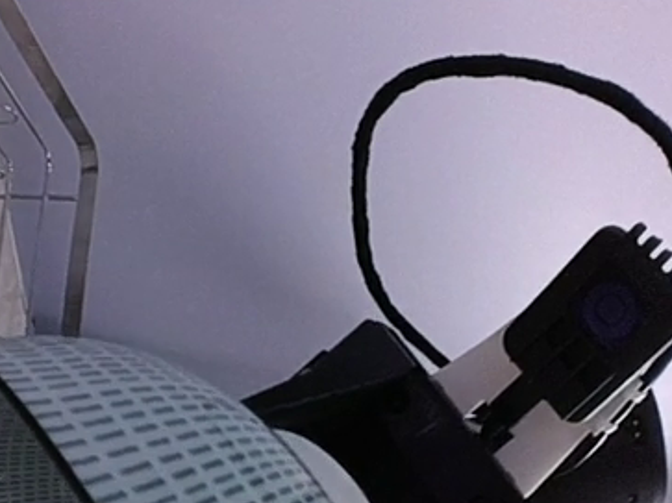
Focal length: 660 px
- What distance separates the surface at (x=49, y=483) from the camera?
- Roughly 4.9 in
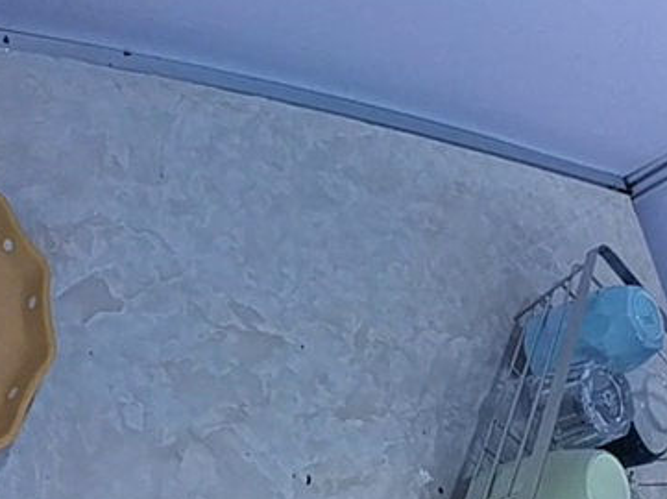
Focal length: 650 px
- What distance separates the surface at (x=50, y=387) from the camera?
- Roughly 14.0 in
